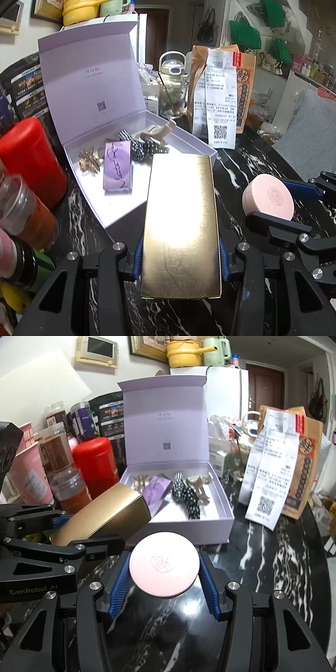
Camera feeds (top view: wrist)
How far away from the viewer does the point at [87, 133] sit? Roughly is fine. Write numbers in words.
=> Thirty-one centimetres.
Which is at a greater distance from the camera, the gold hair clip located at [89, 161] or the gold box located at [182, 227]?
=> The gold hair clip.
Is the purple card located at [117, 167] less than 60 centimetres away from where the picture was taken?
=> Yes.
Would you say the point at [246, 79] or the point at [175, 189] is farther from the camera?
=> The point at [246, 79].
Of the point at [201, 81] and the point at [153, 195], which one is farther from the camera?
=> The point at [201, 81].
